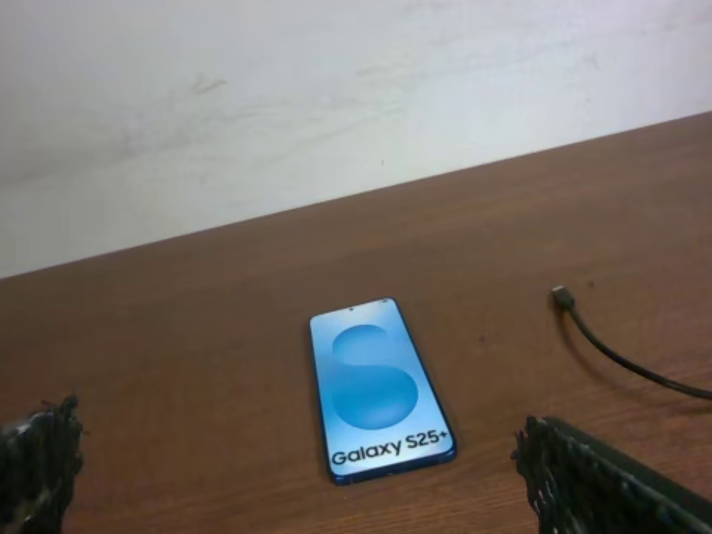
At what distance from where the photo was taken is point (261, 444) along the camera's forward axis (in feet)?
1.01

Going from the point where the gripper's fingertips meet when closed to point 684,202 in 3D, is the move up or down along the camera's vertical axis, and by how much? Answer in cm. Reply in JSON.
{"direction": "up", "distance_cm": 9.4}

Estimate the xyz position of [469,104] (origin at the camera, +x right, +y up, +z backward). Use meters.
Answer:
(0.137, 0.198, -0.601)

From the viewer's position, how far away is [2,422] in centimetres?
36.4

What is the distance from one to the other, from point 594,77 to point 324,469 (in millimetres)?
569

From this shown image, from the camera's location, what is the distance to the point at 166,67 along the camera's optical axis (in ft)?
1.70

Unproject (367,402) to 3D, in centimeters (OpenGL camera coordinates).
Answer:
(0.7, -9.0, -32.2)

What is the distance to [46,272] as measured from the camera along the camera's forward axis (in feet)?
1.96

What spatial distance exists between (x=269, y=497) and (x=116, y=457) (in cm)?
12.1

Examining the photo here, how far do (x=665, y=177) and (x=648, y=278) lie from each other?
7.71 inches

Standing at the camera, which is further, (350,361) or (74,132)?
(74,132)

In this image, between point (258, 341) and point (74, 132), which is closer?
point (258, 341)

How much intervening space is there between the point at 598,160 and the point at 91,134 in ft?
1.96

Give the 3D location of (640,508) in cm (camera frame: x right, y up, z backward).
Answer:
(3.9, -3.4, -7.0)

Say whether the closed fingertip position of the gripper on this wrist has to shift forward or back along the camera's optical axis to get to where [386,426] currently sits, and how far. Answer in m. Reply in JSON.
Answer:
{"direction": "forward", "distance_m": 0.208}

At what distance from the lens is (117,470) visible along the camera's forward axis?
307mm

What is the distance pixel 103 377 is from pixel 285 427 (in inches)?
7.29

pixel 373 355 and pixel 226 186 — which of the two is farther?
pixel 226 186

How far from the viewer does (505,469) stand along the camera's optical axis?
27.1 cm

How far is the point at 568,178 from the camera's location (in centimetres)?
56.6

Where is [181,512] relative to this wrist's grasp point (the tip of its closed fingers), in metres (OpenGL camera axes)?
(-0.092, -0.111, -0.179)

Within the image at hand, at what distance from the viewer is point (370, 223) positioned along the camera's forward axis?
55.3 centimetres

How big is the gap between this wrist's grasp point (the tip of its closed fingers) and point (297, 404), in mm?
250

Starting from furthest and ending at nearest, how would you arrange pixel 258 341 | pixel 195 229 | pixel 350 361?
pixel 195 229, pixel 258 341, pixel 350 361

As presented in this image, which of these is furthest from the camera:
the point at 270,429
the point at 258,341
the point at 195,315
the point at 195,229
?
the point at 195,229

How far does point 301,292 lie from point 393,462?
20.9 centimetres

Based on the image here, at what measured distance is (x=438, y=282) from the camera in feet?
1.42
